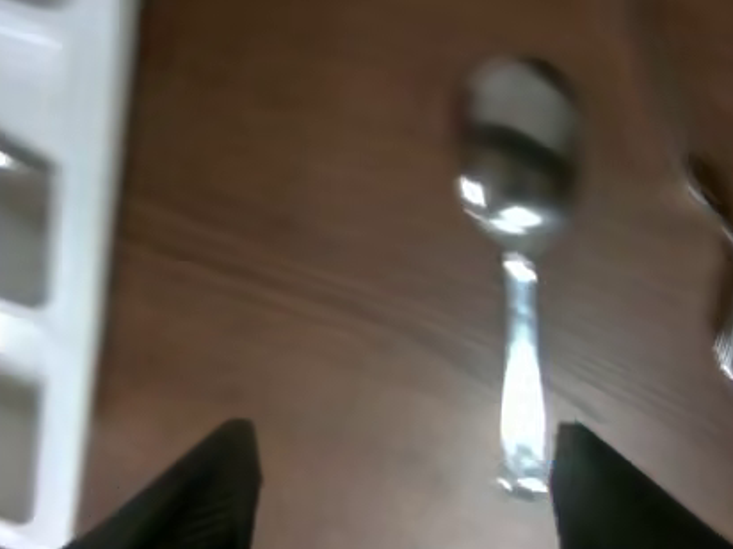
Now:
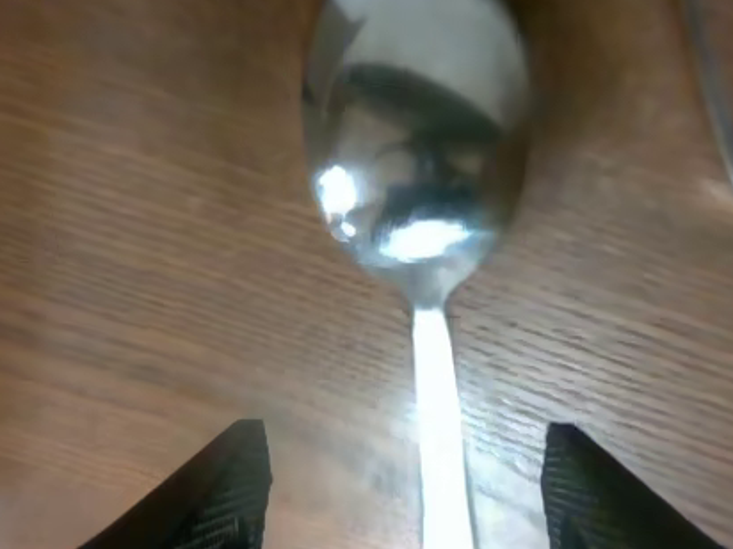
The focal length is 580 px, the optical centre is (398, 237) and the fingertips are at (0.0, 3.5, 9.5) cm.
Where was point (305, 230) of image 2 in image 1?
[449, 214]
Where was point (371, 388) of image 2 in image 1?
[477, 313]
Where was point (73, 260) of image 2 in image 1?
[309, 234]
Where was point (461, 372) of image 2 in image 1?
[534, 303]
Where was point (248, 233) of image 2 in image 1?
[415, 216]
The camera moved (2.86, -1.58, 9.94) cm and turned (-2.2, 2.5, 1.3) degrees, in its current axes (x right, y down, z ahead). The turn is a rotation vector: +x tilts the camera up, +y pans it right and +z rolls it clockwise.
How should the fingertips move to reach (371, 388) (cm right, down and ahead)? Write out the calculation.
Same point in image 1: (477, 313)
Lens distortion: small
With the camera's turn undone = (477, 313) rotated by (2.2, -2.5, -1.3) degrees = (453, 289)
Shift in y = 289 - 388 = -99 px
Pixels from centre = 289 - 237 = 52 px
Depth = (focal length * move down - pixels from centre * move ahead) / shift = (580 * (-1.58) - 52 * 9.94) / (-99) = (-916.4 - 516.88) / (-99) = -1433.28 / (-99) = 14.5 cm
Right of the camera = (x - centre x) * depth / focal length = (371 - 398) * 14.5 / 580 = -0.7 cm
Down from the camera = (y - centre y) * depth / focal length = (388 - 237) * 14.5 / 580 = 3.8 cm
From the fingertips = (right, down, depth) - fingertips = (-0.7, 3.8, 14.5) - (0.0, 3.5, 9.5) = (-0.7, 0.3, 5.0) cm
Would closing now pinch that exact spot? no
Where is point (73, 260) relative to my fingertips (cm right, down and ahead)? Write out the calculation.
Same point in image 1: (309, 234)
Lens distortion: small
With the camera's turn undone = (309, 234) rotated by (2.2, -2.5, -1.3) degrees = (283, 214)
Shift in x = 283 - 73 = 210 px
Pixels from centre = 283 - 398 = -115 px
Depth = (focal length * move right - pixels from centre * move ahead) / shift = (580 * 2.86 - (-115) * 9.94) / 210 = (1658.8 - (-1143.1)) / 210 = 2801.9 / 210 = 13.3 cm
Right of the camera = (x - centre x) * depth / focal length = (73 - 398) * 13.3 / 580 = -7.5 cm
Down from the camera = (y - centre y) * depth / focal length = (260 - 237) * 13.3 / 580 = 0.5 cm
From the fingertips = (right, down, depth) - fingertips = (-7.5, 0.5, 13.3) - (0.0, 3.5, 9.5) = (-7.5, -3.0, 3.8) cm
Would closing now pinch that exact spot? no
